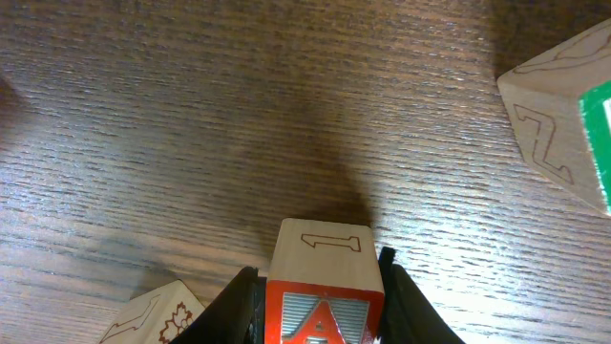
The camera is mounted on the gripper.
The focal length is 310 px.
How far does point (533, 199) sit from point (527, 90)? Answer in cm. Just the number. 4
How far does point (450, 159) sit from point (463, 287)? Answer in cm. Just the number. 5
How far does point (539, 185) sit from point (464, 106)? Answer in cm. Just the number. 4
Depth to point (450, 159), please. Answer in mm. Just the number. 93
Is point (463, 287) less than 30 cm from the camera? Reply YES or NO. YES
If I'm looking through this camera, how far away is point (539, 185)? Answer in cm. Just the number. 9
